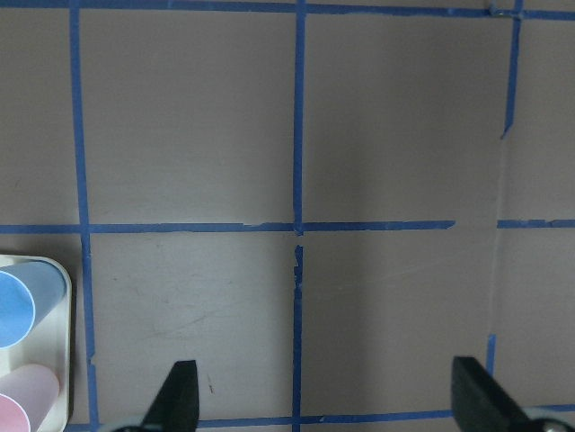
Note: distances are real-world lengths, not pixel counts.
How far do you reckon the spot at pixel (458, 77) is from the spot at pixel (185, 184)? roughly 33.2 cm
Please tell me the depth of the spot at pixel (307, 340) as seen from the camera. roughly 49.9 cm
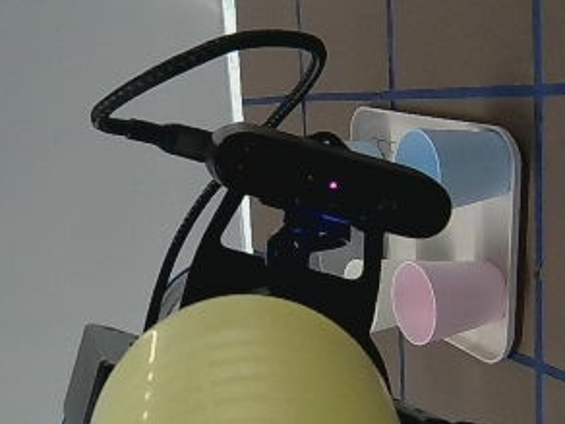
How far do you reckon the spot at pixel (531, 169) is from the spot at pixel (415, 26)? roughly 22.4 cm
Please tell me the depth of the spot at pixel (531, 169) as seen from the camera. roughly 79.0 cm
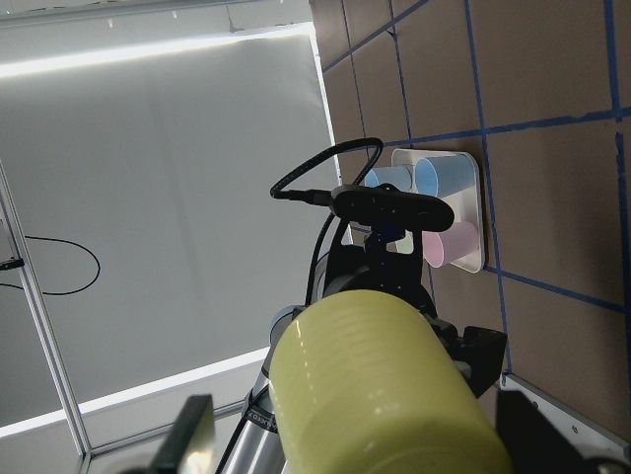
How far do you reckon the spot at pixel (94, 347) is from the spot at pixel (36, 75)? roughly 114.5 cm
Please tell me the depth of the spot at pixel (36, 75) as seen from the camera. roughly 179.2 cm
